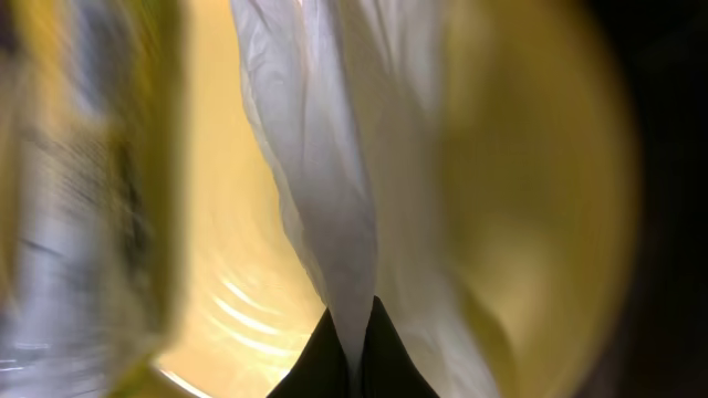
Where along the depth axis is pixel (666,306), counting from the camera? 11.9 cm
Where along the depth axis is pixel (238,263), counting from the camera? 13.0 cm
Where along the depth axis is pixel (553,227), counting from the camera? 11.7 cm
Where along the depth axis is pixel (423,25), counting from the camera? 10.7 cm
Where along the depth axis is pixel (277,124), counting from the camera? 11.9 cm
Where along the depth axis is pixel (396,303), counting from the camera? 11.7 cm
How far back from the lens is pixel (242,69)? 12.0 cm
